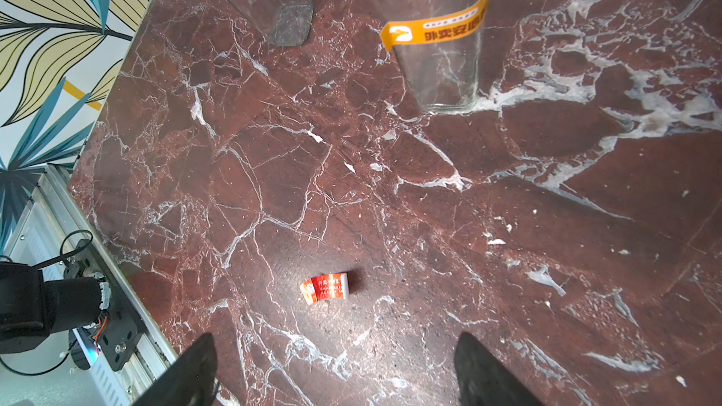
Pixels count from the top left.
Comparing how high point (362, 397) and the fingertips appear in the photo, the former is lower.
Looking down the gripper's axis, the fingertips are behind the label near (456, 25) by 10.8 centimetres.
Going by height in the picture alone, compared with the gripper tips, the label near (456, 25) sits higher.
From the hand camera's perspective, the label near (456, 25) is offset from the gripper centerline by 8.9 centimetres up.
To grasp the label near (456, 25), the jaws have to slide right.
